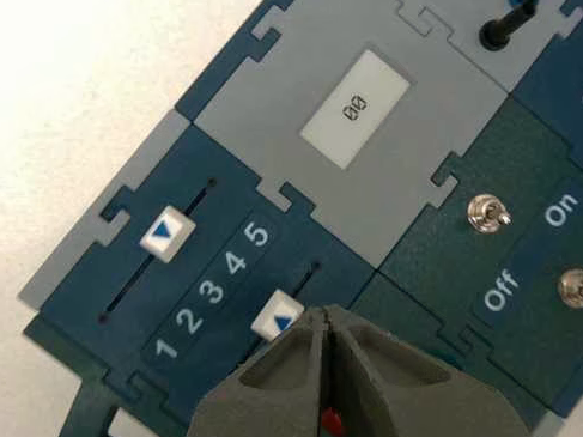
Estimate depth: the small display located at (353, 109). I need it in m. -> 0.225
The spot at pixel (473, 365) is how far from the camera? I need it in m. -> 0.222
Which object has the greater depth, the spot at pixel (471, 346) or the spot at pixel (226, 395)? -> spot at pixel (471, 346)
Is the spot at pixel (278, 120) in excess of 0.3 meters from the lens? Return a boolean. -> false
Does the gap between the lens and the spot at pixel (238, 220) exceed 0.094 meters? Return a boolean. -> true
